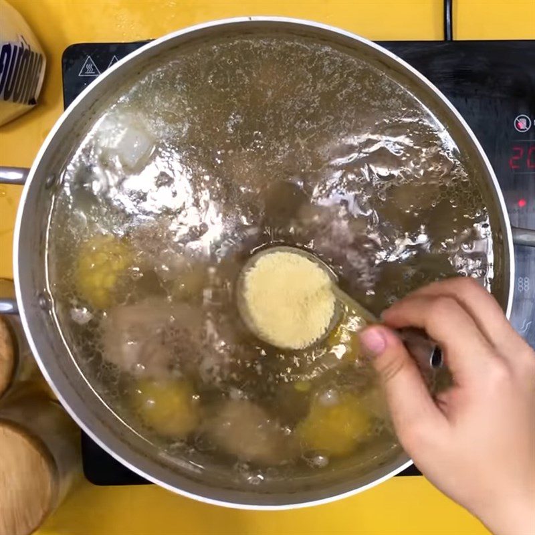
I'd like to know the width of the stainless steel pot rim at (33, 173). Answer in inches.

11

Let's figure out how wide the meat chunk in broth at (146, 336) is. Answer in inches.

2

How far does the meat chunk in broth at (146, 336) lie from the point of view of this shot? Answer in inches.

22

